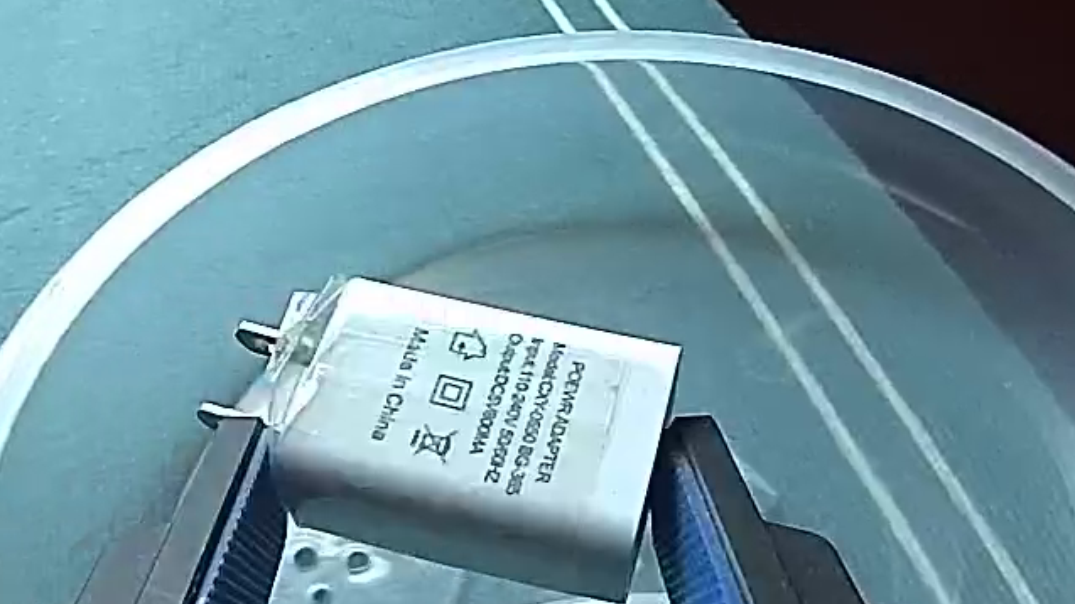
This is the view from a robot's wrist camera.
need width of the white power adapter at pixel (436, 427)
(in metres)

0.030

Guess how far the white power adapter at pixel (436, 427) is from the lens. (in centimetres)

11.4

